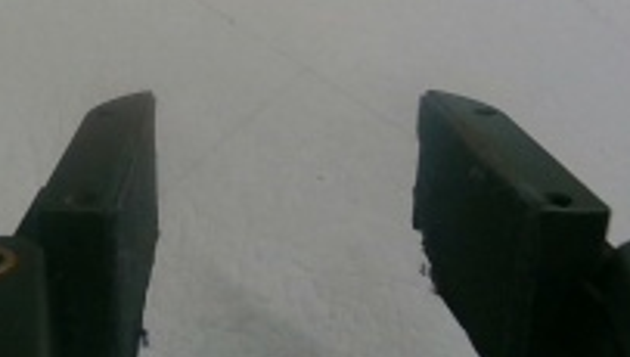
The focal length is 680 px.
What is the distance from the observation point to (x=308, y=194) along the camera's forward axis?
165mm

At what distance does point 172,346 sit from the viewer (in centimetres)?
13.9

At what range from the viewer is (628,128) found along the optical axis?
190 millimetres

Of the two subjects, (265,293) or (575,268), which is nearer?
(575,268)

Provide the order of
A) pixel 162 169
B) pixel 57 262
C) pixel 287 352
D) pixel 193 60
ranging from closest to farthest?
1. pixel 57 262
2. pixel 287 352
3. pixel 162 169
4. pixel 193 60

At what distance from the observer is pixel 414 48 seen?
7.82 inches

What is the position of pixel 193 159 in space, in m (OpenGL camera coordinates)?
(-0.030, 0.005, -0.165)

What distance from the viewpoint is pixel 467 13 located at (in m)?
0.210

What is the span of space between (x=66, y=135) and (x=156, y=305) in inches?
2.04

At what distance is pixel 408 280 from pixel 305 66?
0.220ft

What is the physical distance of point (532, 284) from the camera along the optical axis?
3.00 inches

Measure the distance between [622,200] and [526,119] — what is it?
1.19 inches

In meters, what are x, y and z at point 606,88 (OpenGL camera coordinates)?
(0.081, 0.026, -0.199)

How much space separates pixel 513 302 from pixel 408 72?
122 millimetres

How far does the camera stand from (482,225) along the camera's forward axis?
0.085 meters

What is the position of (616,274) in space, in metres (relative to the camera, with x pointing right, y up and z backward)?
(0.029, -0.009, -0.072)

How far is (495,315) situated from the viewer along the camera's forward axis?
0.270ft

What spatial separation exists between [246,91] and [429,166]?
91mm

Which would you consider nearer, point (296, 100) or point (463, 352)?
point (463, 352)

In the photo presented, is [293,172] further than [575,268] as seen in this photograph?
Yes

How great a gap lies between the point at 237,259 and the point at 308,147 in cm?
3.7

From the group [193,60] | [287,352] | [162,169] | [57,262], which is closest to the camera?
[57,262]

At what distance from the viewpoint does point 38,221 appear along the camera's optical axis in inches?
2.74
